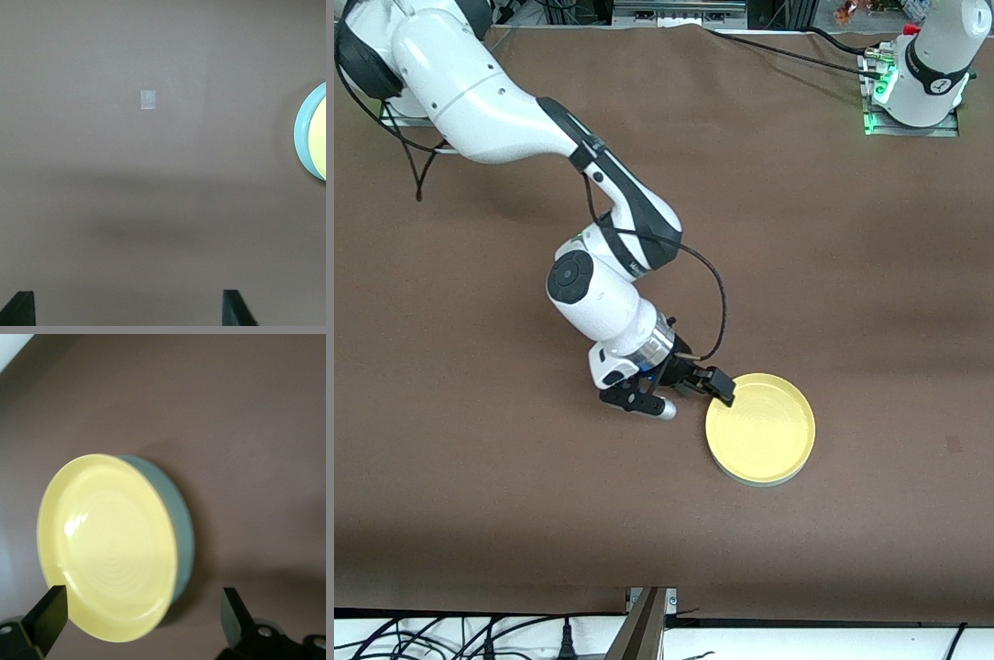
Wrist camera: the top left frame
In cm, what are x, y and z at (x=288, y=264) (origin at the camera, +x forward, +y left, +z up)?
(57.0, -22.5, -18.3)

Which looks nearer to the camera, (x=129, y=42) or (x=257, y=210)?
(x=129, y=42)

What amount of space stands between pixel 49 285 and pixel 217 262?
0.306m

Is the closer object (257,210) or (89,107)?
(89,107)

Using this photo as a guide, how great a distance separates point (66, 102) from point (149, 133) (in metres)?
0.144

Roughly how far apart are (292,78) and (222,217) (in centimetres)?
25.7

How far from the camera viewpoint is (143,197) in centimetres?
54.5

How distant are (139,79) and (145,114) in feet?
0.183

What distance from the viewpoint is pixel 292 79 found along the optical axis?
0.533 metres

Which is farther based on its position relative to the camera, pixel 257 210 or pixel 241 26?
pixel 257 210

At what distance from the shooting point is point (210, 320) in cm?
57.8

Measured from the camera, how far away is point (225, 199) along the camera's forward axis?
551mm

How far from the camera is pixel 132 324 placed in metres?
0.573

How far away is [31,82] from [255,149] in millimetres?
386

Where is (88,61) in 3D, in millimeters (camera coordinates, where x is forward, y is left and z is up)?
(514, 121, 164)

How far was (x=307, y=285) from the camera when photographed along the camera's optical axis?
1.892 ft

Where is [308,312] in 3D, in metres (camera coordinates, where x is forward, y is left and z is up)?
(0.583, -0.269, -0.276)

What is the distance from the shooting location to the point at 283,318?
0.583 meters

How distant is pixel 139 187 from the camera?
1.779 feet

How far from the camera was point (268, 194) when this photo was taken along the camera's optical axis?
55.4 cm

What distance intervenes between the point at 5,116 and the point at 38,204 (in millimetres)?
156
